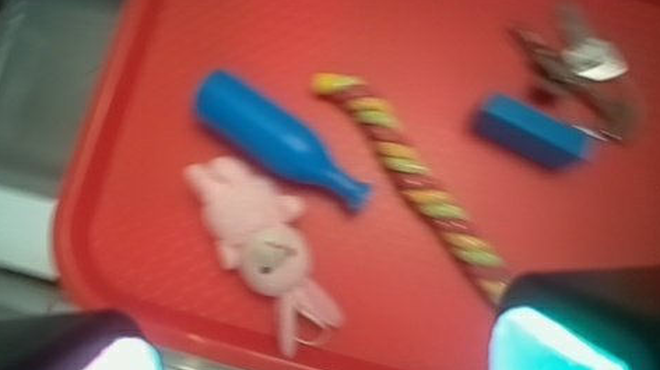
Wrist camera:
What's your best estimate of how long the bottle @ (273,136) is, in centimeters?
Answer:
Approximately 10.9 centimeters
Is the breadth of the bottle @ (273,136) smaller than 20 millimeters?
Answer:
No
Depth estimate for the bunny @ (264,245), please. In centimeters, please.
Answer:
Approximately 22.5 centimeters
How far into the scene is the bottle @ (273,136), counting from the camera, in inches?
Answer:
Approximately 9.5 inches
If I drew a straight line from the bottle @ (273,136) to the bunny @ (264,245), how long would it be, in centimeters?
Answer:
Approximately 5.7 centimeters
